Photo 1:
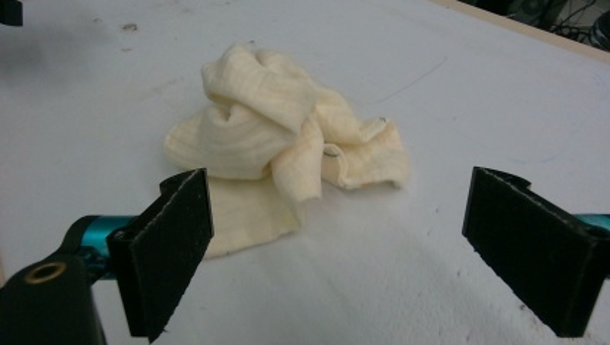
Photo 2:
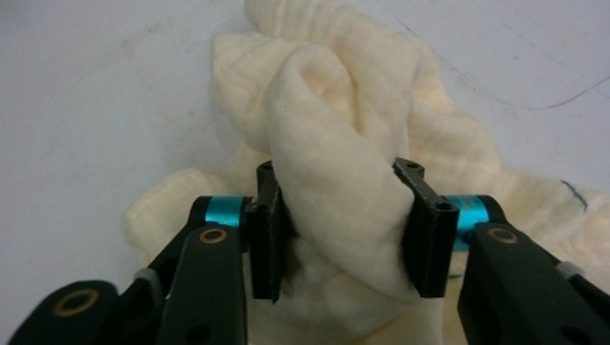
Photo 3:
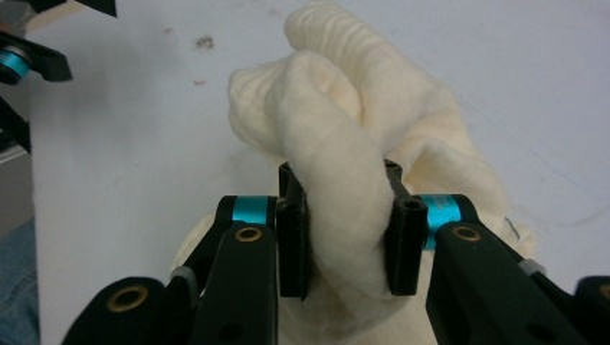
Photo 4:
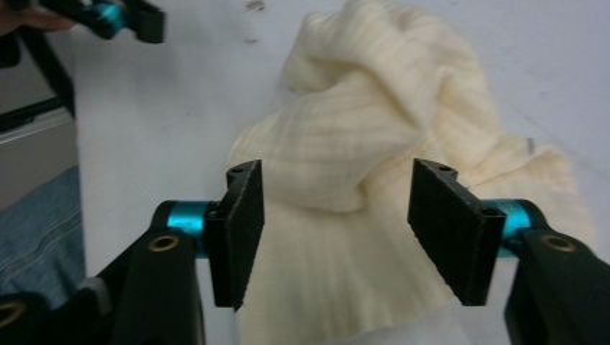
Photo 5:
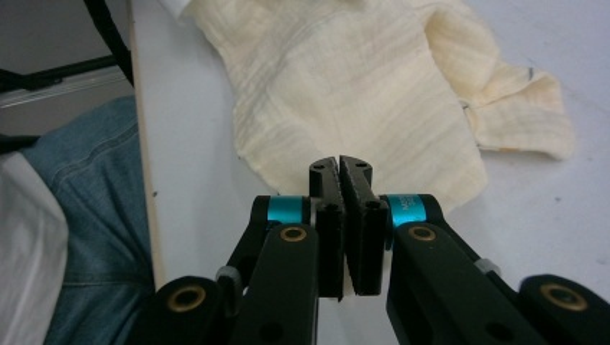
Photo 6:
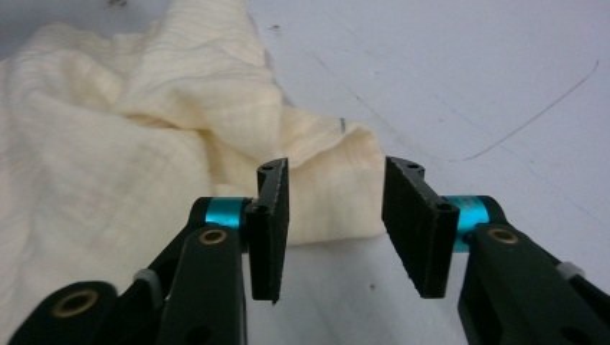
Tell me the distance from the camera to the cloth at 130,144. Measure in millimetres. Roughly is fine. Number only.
142
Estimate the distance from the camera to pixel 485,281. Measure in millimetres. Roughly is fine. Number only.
61
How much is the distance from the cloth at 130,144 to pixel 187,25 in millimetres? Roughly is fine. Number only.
102
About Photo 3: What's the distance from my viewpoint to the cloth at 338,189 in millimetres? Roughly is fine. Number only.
80
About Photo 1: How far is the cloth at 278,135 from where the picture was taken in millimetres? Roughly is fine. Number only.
181
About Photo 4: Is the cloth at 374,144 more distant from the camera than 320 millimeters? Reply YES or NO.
NO.
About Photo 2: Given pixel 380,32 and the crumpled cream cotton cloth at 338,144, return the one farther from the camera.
pixel 380,32
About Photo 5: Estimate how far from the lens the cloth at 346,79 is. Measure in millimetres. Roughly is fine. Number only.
165
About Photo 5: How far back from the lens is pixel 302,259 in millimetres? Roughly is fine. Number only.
60
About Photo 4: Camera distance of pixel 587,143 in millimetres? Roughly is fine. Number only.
171
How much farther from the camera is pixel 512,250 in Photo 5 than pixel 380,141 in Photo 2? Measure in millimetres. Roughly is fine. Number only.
41
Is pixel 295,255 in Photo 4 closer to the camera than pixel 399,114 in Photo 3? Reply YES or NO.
NO.
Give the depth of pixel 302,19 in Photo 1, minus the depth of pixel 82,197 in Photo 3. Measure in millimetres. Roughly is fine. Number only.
161
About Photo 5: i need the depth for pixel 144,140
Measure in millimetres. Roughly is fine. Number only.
203
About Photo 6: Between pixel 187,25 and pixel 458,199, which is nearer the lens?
pixel 458,199
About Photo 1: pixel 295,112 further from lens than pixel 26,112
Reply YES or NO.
NO.
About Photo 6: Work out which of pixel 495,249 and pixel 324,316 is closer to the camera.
pixel 495,249
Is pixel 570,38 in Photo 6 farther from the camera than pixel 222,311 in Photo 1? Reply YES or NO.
YES.
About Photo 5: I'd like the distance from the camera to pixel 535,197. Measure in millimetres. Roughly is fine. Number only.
158
